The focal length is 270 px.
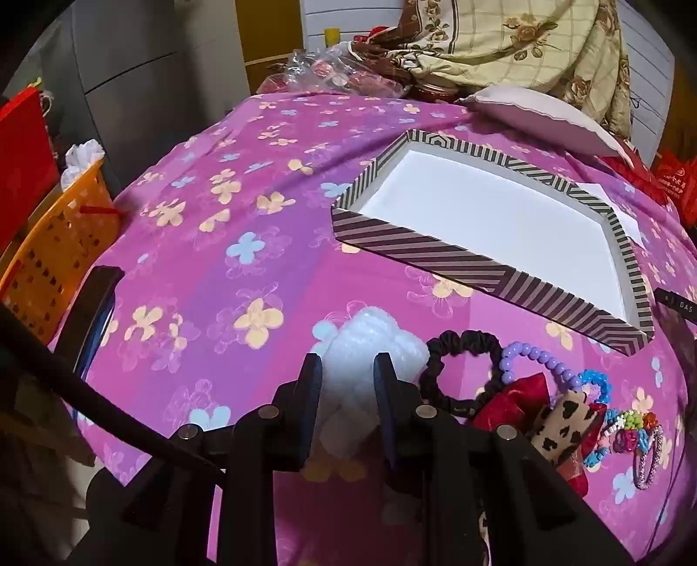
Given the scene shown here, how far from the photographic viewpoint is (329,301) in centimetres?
20.3

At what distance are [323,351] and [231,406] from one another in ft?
0.244

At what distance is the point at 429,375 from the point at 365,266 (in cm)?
10.5

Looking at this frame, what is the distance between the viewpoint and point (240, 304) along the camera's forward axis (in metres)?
0.204

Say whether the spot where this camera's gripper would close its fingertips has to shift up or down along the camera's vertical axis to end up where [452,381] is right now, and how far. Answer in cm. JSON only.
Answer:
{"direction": "down", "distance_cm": 2.4}

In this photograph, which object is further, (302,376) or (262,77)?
(262,77)

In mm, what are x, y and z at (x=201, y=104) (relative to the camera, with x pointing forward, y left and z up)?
(1121, 882, 1119)

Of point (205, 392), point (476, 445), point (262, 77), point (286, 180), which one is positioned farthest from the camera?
point (262, 77)

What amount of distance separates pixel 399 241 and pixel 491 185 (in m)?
0.198

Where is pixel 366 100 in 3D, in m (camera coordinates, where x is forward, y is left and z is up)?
(0.565, -0.044, 0.498)

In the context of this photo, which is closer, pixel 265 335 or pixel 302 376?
pixel 302 376

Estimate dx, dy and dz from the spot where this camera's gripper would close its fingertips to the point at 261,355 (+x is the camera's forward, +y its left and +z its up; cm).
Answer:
(4.7, 6.1, -1.0)

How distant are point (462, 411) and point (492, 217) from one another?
212mm

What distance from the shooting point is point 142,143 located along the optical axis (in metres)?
0.747

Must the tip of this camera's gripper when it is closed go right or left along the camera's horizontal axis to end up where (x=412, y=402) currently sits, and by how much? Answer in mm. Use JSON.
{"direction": "right", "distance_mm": 22}

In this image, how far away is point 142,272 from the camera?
0.231m

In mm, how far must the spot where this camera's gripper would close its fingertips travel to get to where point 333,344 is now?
14

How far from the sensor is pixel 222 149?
0.413m

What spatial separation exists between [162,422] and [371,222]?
0.223m

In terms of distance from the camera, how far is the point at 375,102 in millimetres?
550

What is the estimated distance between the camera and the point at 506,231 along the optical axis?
24.2cm

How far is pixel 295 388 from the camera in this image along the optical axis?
94mm

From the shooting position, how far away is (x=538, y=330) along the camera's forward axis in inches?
6.96

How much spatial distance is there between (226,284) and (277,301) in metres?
0.054

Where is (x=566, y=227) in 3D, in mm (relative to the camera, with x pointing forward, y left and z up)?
(247, -272, 82)

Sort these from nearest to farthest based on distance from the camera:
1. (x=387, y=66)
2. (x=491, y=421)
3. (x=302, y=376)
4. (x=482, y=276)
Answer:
(x=302, y=376) < (x=491, y=421) < (x=482, y=276) < (x=387, y=66)
